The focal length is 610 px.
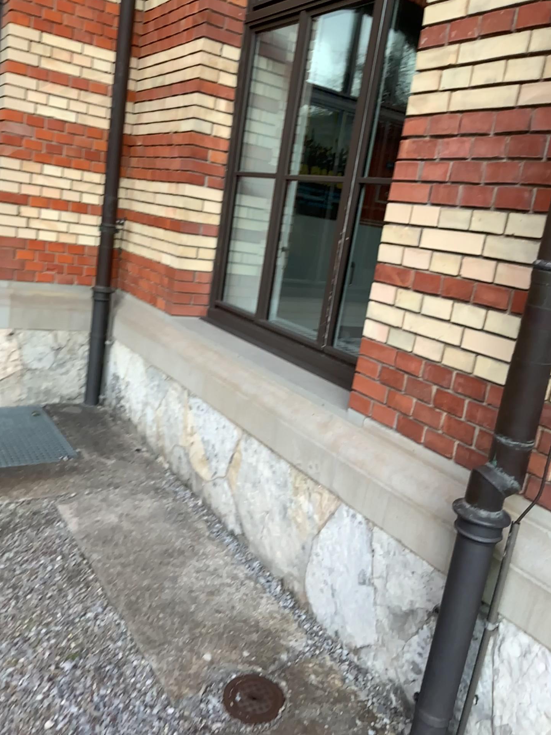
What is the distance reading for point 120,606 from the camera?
2315 millimetres

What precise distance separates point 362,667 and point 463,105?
1.90 m

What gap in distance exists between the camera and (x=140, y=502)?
3105 millimetres

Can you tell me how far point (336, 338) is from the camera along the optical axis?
9.56 ft

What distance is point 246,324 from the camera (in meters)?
3.51

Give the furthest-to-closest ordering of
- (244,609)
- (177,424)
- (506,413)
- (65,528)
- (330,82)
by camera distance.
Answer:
(330,82), (177,424), (65,528), (244,609), (506,413)

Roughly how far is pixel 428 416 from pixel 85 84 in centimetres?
327

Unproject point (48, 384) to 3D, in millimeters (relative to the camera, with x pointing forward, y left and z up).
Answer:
(4277, 1588, -119)

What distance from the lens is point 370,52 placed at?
8.47 ft

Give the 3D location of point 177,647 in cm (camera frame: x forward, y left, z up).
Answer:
(214, 34, -97)

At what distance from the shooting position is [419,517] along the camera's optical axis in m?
1.97

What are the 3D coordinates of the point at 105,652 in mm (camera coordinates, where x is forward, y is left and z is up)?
(2089, 576, -966)

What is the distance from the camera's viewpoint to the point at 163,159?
392cm

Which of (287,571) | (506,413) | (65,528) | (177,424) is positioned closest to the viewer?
(506,413)

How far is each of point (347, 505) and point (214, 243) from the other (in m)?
1.99

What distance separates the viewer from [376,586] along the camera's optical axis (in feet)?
7.01

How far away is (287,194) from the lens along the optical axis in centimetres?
319

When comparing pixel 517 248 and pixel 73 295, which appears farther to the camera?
pixel 73 295

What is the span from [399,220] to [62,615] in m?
1.87

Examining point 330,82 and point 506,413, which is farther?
point 330,82

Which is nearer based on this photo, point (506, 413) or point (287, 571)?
point (506, 413)

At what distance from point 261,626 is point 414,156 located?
1.79 m

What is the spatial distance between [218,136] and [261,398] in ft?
5.49
